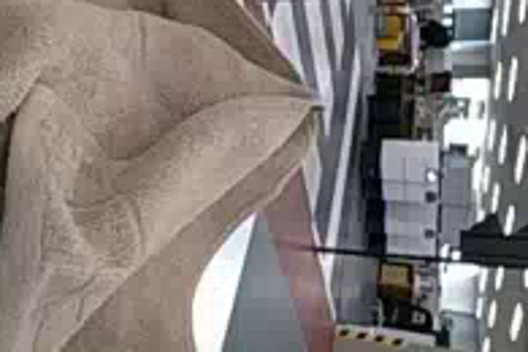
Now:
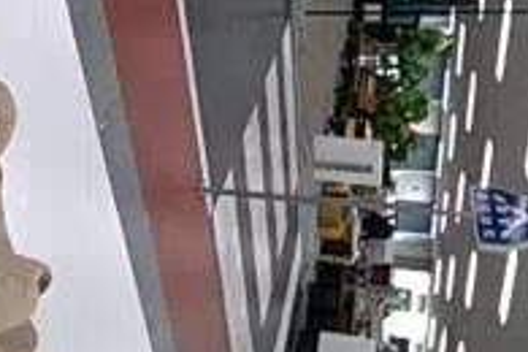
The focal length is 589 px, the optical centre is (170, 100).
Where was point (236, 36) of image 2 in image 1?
out of view
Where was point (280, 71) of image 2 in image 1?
out of view
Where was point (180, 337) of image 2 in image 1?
hidden
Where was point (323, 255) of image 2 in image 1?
[382, 67]
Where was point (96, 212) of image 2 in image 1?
out of view
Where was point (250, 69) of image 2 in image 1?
out of view
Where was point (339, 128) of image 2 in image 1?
out of view
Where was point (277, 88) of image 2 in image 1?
out of view
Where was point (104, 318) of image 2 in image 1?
out of view
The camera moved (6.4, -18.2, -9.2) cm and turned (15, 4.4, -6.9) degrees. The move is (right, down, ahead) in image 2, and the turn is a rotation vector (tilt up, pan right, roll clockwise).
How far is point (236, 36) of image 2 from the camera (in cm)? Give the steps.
Same point in image 1: out of view, so can't triangulate
Estimated depth ≈ 446.6 cm
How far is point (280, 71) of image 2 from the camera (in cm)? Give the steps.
Same point in image 1: out of view, so can't triangulate
Estimated depth ≈ 606.6 cm
